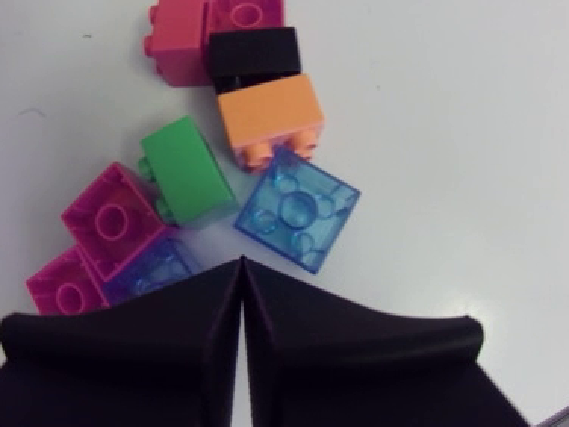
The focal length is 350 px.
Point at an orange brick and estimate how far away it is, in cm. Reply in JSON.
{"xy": [271, 112], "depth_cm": 11.1}
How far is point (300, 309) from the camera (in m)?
0.072
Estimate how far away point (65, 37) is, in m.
0.160
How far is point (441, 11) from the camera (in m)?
0.149
